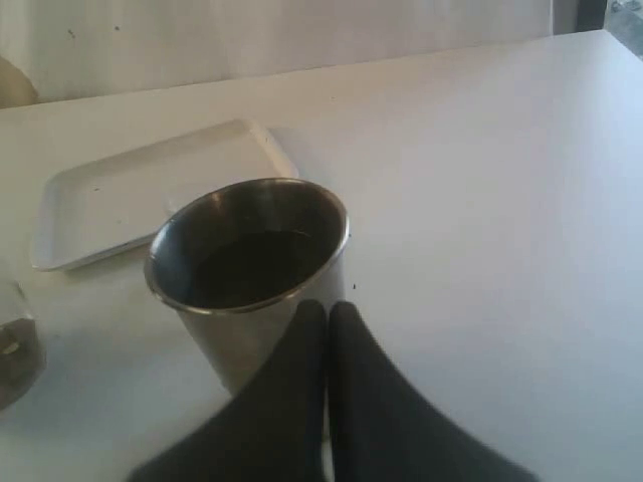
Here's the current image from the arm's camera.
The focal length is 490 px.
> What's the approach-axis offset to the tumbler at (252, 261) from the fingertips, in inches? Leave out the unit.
5.4
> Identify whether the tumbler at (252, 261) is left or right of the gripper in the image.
left
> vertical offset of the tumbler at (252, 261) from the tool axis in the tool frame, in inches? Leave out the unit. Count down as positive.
1.5
